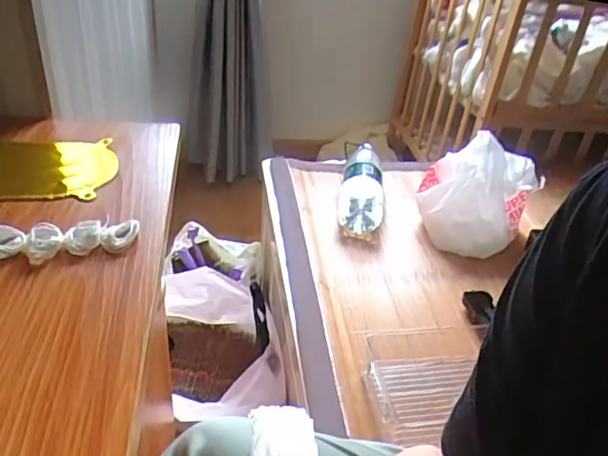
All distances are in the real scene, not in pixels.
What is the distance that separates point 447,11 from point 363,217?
2.466 ft

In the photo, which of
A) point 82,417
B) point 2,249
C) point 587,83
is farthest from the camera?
point 587,83

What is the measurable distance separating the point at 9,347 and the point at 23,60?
1.257ft

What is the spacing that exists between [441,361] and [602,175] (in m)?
0.59

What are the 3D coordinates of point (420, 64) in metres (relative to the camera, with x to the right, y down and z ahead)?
(0.359, -0.503, 1.694)

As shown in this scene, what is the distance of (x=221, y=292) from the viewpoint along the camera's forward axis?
1.14m

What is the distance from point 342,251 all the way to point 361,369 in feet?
0.92

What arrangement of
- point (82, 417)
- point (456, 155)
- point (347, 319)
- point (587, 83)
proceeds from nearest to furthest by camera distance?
point (82, 417)
point (347, 319)
point (456, 155)
point (587, 83)

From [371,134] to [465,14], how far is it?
2.315ft

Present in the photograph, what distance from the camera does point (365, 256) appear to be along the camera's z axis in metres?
1.04

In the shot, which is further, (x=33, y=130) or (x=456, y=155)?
(x=456, y=155)

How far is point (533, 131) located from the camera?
1368 mm

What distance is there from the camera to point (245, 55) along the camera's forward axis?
4.007 feet

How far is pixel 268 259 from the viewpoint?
4.504ft

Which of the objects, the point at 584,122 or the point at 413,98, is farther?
the point at 413,98

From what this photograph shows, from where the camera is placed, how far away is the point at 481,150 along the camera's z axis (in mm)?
1058

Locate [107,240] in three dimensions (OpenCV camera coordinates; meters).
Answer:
(-0.154, 0.010, 0.433)

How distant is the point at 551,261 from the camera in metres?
0.28

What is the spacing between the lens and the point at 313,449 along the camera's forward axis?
433 mm

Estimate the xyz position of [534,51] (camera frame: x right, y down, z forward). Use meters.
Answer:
(0.519, -0.399, 1.240)

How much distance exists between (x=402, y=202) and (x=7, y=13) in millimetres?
770

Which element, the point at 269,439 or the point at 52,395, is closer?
the point at 52,395

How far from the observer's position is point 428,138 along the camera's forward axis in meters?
1.69
